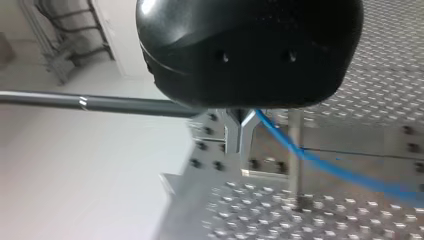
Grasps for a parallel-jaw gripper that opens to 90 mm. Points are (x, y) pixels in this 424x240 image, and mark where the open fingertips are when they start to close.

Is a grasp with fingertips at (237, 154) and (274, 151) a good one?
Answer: No

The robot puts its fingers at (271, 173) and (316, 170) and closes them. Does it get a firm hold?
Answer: Yes

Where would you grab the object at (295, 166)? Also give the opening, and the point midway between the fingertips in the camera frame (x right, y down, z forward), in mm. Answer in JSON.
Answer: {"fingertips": [[278, 172], [310, 172]], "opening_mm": 31, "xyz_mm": [80, 46, 306]}

